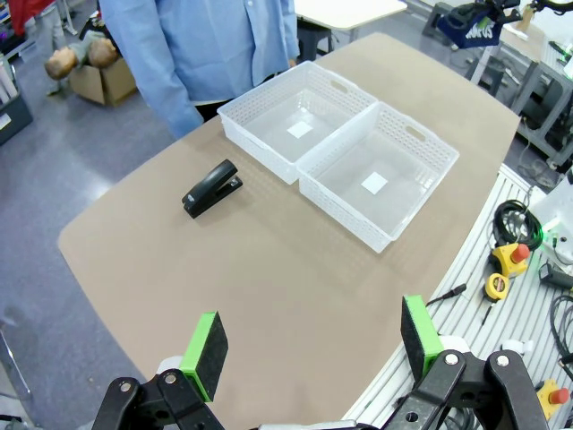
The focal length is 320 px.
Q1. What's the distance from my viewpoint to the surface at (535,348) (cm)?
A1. Around 60 cm

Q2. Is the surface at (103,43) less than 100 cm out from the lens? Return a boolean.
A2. False

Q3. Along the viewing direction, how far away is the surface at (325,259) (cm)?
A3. Around 55 cm

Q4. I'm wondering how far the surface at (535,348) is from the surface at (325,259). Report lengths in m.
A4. Around 0.61 m

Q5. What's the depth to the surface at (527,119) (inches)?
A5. Around 81 in

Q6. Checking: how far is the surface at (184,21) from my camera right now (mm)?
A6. Around 563 mm

